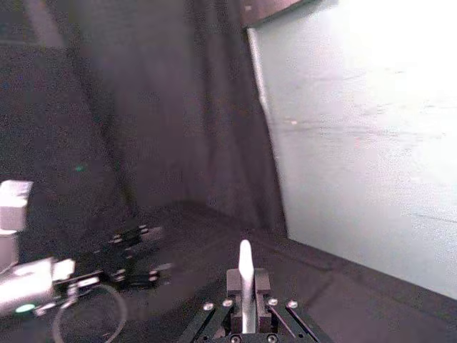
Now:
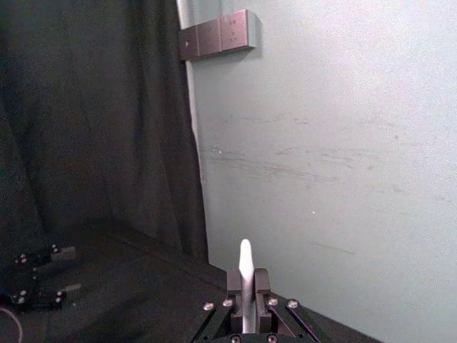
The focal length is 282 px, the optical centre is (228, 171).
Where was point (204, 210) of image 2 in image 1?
[281, 186]
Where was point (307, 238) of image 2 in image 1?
[407, 209]
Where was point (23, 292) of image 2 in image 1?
[121, 271]
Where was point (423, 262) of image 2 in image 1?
out of view
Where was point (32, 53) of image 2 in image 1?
[103, 46]
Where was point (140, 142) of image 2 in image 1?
[209, 122]
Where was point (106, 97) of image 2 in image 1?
[173, 79]
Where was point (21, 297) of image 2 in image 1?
[119, 276]
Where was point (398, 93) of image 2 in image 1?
out of view
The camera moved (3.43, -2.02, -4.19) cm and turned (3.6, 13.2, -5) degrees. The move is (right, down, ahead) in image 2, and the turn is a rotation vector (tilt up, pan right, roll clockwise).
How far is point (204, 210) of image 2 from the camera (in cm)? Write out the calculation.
In image 1: (281, 186)
Lens distortion: small
Corrected for the turn = (281, 186) rotated by (-3.6, -13.2, 5) degrees = (213, 205)
Parallax in x = 213 - 204 = 9 px, too small to triangulate
Depth by eye ≈ 102.1 cm
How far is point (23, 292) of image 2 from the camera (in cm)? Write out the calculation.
In image 1: (121, 271)
Lens distortion: small
Corrected for the turn = (121, 271) rotated by (-3.6, -13.2, 5) degrees = (23, 292)
Parallax in x = 23 - 23 = 0 px, too small to triangulate
Depth by eye ≈ 36.7 cm
